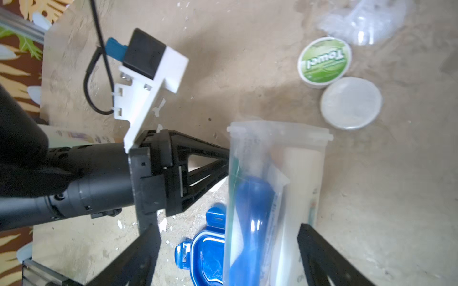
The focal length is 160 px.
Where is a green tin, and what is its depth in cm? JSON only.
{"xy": [323, 62], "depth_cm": 16.0}
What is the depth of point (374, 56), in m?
0.151
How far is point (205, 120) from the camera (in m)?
0.232
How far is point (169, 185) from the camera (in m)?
0.138
